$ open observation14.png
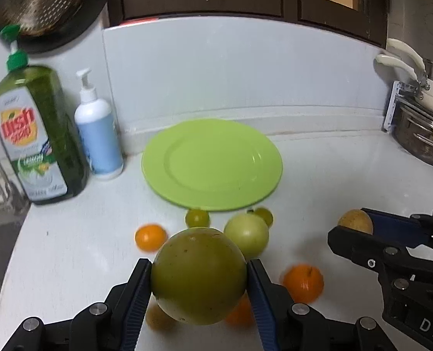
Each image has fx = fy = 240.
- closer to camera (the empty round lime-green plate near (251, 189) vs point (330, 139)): The empty round lime-green plate near (251, 189)
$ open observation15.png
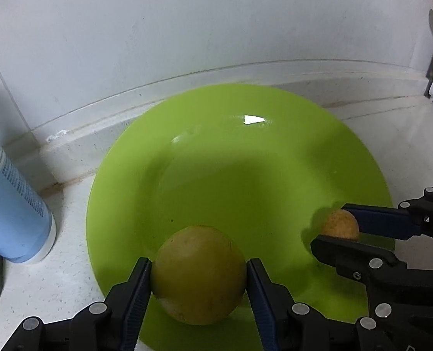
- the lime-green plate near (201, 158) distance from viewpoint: 19.0 cm
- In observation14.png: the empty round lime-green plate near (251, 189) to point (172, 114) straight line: 21.8 cm
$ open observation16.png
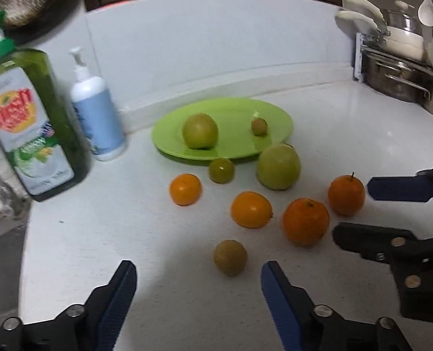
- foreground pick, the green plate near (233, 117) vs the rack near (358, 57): The green plate
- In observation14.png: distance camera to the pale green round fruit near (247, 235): 22.7 cm
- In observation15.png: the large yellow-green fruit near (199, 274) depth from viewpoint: 9.2 cm
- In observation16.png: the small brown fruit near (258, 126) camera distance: 33.8 cm
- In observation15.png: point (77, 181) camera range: 19.8 cm
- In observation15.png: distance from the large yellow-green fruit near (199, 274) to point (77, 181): 16.9 cm
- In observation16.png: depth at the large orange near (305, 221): 17.9 cm
